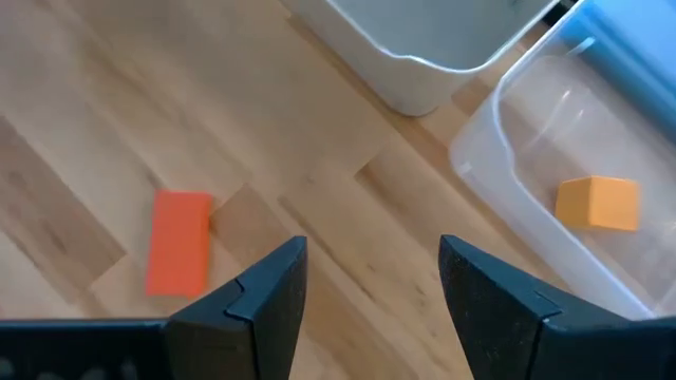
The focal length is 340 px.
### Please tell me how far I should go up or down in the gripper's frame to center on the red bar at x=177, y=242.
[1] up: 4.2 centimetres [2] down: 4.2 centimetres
2

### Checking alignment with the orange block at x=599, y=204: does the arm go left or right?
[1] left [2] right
2

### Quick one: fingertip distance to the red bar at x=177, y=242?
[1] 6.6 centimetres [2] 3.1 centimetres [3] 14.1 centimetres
3

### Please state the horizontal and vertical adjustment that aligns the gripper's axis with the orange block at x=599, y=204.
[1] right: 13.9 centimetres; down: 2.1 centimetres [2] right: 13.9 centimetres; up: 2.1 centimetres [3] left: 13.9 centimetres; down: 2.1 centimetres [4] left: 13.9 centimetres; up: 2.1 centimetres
1

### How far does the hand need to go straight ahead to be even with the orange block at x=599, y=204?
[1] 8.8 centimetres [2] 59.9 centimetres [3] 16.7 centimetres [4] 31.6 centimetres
1

